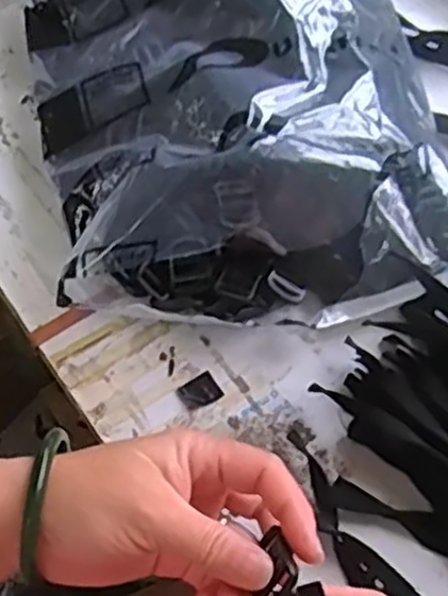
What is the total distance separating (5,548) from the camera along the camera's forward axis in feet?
1.08

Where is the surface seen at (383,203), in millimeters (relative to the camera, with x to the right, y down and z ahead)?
(98, -58, 485)

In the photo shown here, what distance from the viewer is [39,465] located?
327mm

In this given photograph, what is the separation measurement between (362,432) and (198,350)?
11.4 centimetres

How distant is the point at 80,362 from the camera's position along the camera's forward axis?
47.9 centimetres

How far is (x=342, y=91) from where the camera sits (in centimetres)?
48.0

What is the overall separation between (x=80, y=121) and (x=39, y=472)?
273 mm

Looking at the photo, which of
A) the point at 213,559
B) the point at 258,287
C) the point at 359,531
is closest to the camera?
the point at 213,559

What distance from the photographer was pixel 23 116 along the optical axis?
1.854 feet

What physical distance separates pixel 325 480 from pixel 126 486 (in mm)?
166

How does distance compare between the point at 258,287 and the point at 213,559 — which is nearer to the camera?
the point at 213,559

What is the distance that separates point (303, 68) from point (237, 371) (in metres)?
0.19

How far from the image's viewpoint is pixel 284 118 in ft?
1.51

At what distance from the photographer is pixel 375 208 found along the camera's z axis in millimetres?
487

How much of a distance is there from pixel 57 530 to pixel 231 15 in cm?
37.6

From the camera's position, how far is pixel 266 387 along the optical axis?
0.48 metres

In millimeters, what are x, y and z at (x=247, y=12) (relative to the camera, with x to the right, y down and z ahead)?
(15, -192, 536)

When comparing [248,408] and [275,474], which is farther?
[248,408]

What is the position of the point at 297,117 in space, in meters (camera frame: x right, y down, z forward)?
(0.043, -0.105, 0.461)

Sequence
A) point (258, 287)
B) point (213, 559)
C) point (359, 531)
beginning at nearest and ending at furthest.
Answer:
point (213, 559) → point (359, 531) → point (258, 287)

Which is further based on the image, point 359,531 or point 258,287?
point 258,287

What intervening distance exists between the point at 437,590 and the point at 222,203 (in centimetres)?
26.1

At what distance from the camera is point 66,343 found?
486 millimetres
